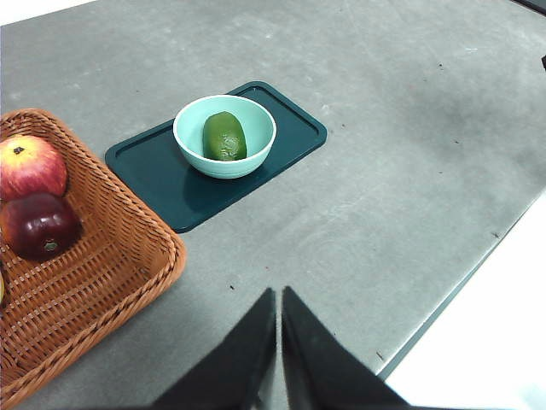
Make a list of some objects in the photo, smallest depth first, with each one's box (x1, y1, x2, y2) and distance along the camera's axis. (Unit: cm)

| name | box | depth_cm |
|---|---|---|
| dark red apple | [0, 192, 81, 261] | 35.7 |
| brown wicker basket | [0, 109, 186, 409] | 36.7 |
| dark red apple | [0, 134, 67, 202] | 38.4 |
| green avocado | [203, 111, 247, 161] | 46.1 |
| light green bowl | [173, 95, 276, 179] | 48.8 |
| dark green tray | [105, 81, 327, 232] | 49.0 |

